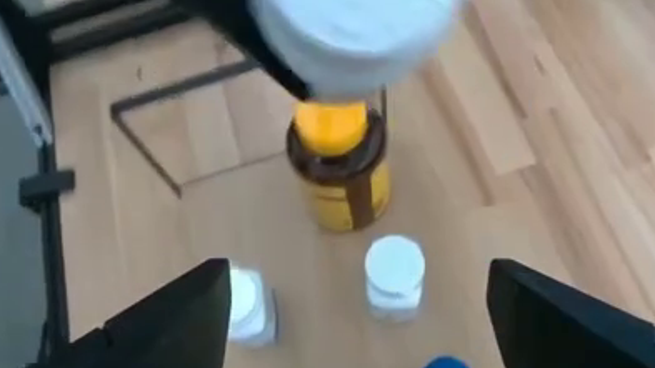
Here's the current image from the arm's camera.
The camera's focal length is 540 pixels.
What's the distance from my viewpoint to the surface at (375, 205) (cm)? 44.1 centimetres
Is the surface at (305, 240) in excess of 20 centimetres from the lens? yes
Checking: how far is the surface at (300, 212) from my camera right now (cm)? 48.1 centimetres
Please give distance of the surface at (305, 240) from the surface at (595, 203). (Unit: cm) 26.6 centimetres
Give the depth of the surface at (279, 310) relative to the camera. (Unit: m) 0.447 metres
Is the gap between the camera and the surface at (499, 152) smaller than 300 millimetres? no
